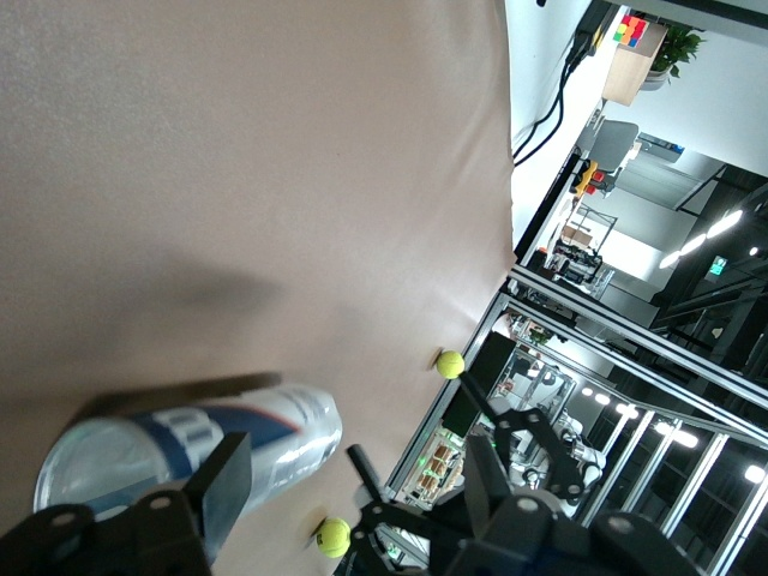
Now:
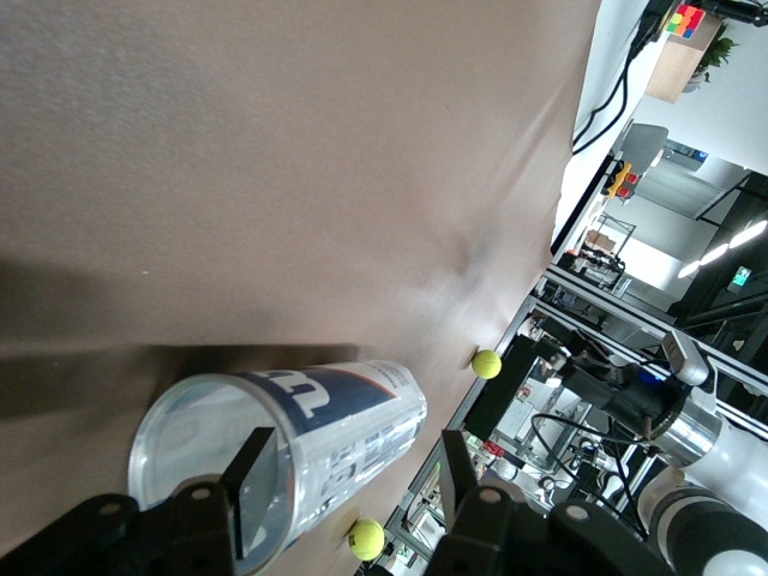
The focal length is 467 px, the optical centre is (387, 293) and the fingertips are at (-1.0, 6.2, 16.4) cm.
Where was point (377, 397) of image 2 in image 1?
[277, 432]
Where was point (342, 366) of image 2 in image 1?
[253, 398]
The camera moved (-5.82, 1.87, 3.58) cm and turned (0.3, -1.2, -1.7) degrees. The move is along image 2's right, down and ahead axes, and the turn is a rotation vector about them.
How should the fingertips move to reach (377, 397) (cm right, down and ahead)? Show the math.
Same point in image 1: (277, 432)
Lens distortion: small
Corrected for the turn = (277, 432) rotated by (-0.3, 1.2, 1.7) degrees = (283, 431)
Disparity in x = 283 - 377 = -94 px
Pixels from centre = 283 - 387 = -104 px
Depth = (focal length * move right - pixels from centre * move ahead) / disparity = (467 * (-5.82) - (-104) * 3.58) / (-94) = (-2717.94 - (-372.32)) / (-94) = -2345.62 / (-94) = 25.0 cm
Right of the camera = (x - centre x) * depth / focal length = (377 - 387) * 25.0 / 467 = -0.5 cm
Down from the camera = (y - centre y) * depth / focal length = (397 - 293) * 25.0 / 467 = 5.6 cm
Offset = (right, down, depth) - fingertips = (-0.5, 5.6, 25.0) - (-1.0, 6.2, 16.4) = (0.5, -0.6, 8.6) cm
Between the fingers? no
